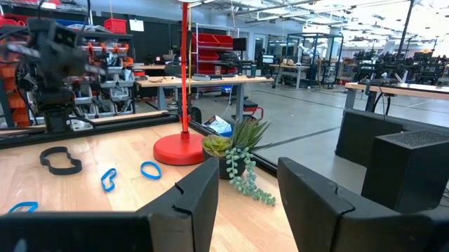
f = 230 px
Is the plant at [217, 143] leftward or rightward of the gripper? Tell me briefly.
Hmm, left.

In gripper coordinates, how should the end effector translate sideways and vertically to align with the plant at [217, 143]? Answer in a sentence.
The gripper should go 27 mm to the left and 133 mm down.

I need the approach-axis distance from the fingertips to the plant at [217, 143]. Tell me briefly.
About 311 mm, forward only.

